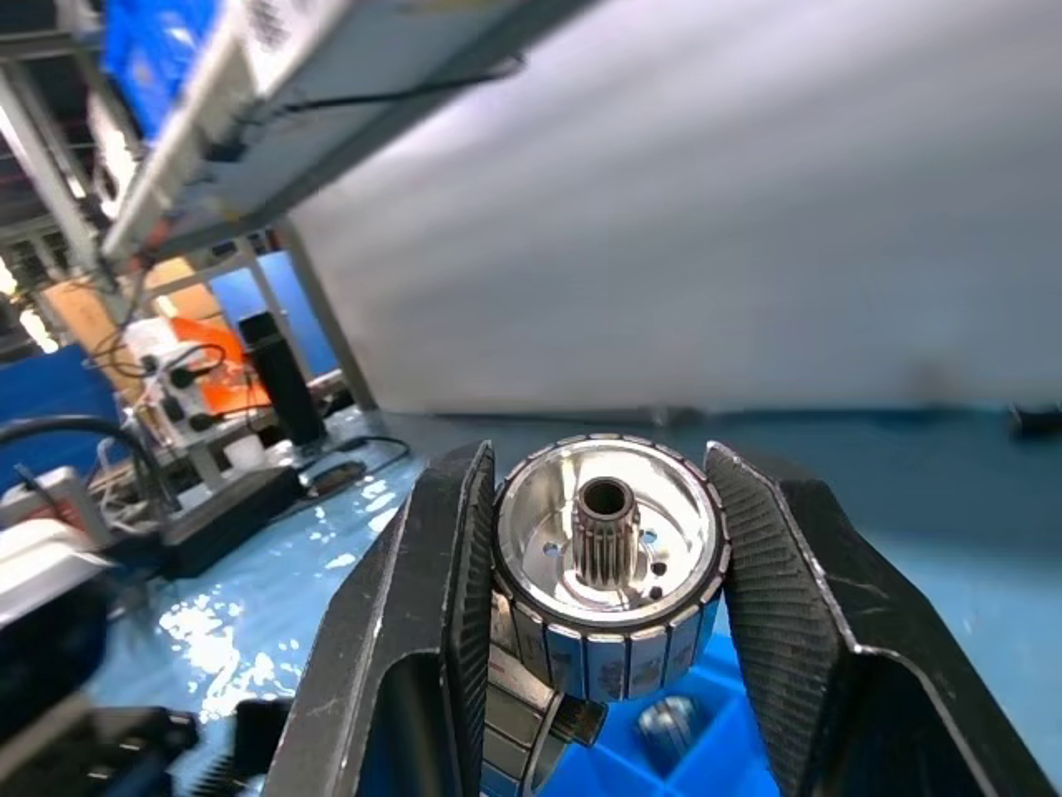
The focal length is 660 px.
Compute the depth of the metal roller located at x=609, y=532 in camera coordinates.
Answer:
Approximately 8.1cm
Looking at the picture, what's the actual width of the metal roller located at x=609, y=532?
Answer:
Approximately 2.9cm
